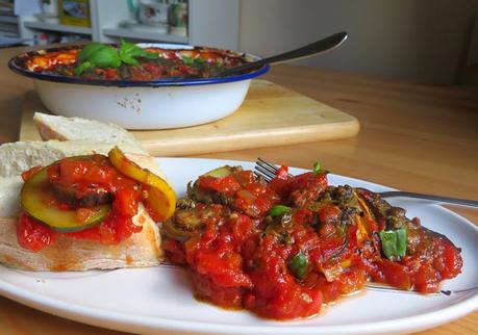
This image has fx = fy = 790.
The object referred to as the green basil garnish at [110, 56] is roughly 6.8 centimeters long.
